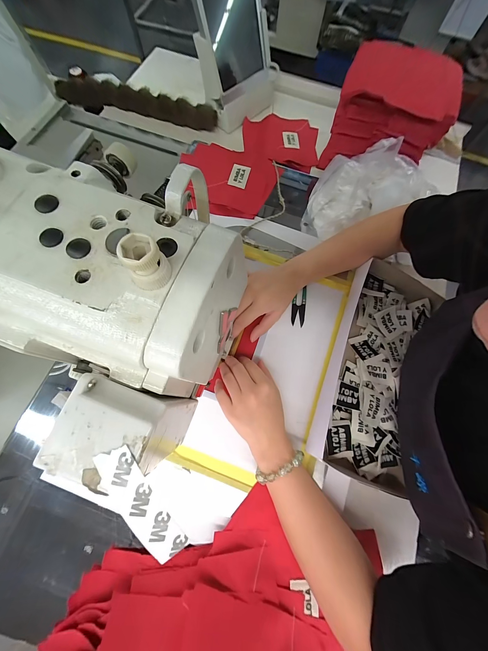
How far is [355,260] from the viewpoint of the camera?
0.383 m

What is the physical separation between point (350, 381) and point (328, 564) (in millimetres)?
207

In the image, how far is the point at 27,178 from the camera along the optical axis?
140 millimetres

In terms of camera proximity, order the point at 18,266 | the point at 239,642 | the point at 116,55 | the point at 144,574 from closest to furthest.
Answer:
the point at 18,266 → the point at 239,642 → the point at 144,574 → the point at 116,55

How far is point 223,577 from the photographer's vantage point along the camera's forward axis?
27.5cm

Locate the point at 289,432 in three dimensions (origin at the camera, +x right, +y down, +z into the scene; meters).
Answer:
(0.066, 0.154, 0.343)

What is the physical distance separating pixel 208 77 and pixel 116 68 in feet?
7.085

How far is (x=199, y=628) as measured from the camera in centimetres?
24.8

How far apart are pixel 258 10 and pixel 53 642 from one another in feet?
3.006

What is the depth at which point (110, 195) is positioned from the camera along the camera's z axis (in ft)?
0.446

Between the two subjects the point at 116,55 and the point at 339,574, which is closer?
the point at 339,574

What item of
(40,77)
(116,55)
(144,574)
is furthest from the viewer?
(116,55)

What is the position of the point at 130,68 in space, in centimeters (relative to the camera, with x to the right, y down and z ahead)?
(-86.1, -195.1, 181.4)

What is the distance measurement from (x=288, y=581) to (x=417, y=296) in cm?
45.4

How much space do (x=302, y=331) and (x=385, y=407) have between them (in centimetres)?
15.8

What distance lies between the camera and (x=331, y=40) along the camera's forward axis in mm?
1648

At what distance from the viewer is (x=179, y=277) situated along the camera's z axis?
12.3 cm

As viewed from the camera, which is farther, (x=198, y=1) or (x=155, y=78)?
(x=155, y=78)

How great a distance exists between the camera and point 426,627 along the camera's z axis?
190 mm

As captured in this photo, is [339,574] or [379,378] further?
[379,378]

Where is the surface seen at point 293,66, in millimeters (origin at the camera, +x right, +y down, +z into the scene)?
(387, -2026, 1873)

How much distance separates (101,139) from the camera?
1.634 feet

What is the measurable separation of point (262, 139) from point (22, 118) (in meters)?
0.626
